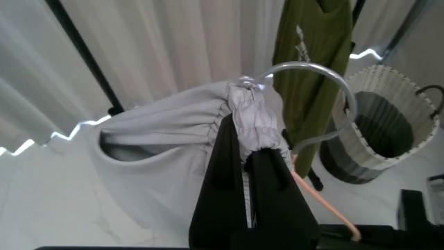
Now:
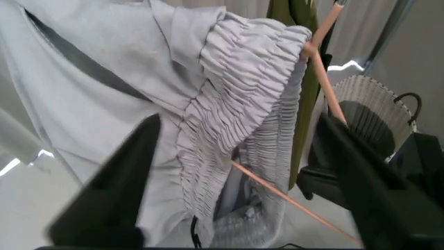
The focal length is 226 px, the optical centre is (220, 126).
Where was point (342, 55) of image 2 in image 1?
[360, 43]
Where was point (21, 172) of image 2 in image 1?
[35, 152]
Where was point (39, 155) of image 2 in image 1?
[52, 136]
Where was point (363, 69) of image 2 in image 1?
[381, 58]
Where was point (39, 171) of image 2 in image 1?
[52, 152]
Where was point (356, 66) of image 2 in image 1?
[374, 54]
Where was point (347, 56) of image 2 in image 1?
[365, 44]
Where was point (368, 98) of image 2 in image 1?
[387, 90]
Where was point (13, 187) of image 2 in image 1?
[28, 167]
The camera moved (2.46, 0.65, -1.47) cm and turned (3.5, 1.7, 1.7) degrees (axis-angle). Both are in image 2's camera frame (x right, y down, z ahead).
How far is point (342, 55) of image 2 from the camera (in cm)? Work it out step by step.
Same point in image 1: (360, 43)
Lens distortion: small
With the camera's turn undone = (360, 43) rotated by (-3.5, -1.7, -1.7) degrees = (346, 56)
Disparity in x = 346 - 342 = 4 px, too small to triangulate
Estimated depth ~ 176.1 cm
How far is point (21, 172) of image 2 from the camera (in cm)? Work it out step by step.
Same point in image 1: (35, 152)
Lens distortion: small
With the camera's turn undone = (35, 152) rotated by (-3.5, -1.7, -1.7) degrees = (23, 173)
Disparity in x = 23 - 21 = 2 px, too small to triangulate
Estimated depth ~ 141.8 cm
